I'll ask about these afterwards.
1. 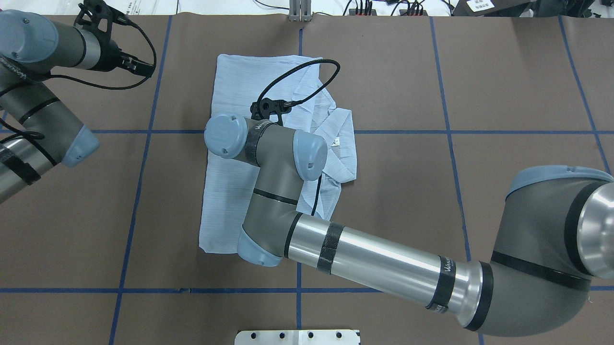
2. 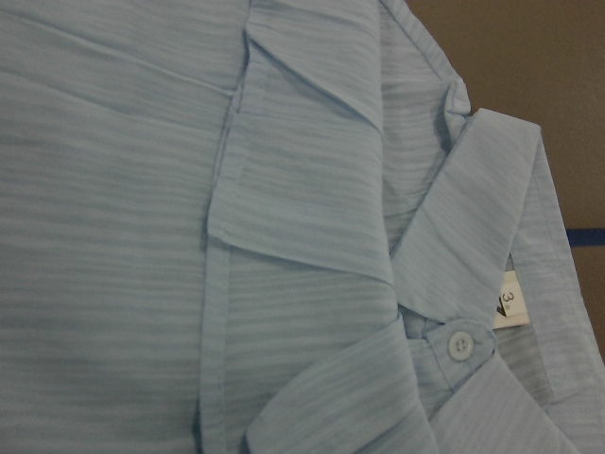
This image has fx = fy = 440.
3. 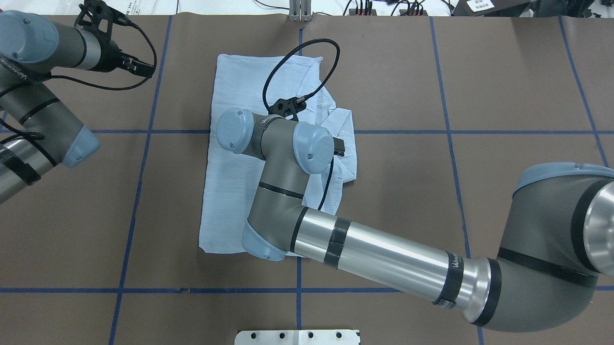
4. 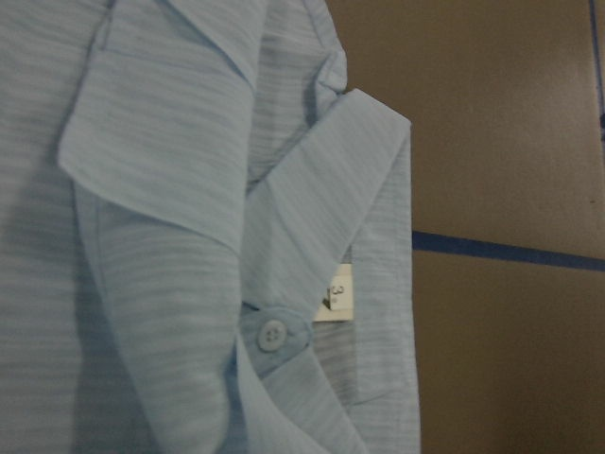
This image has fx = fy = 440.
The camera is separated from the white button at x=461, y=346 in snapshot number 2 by 0.19 m.
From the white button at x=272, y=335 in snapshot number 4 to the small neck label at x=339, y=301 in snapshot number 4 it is 0.04 m.
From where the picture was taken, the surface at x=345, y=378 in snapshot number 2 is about 0.16 m away.
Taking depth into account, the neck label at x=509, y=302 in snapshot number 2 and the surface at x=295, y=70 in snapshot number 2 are 0.15 m apart.
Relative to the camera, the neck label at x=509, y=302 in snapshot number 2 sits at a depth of 0.20 m.
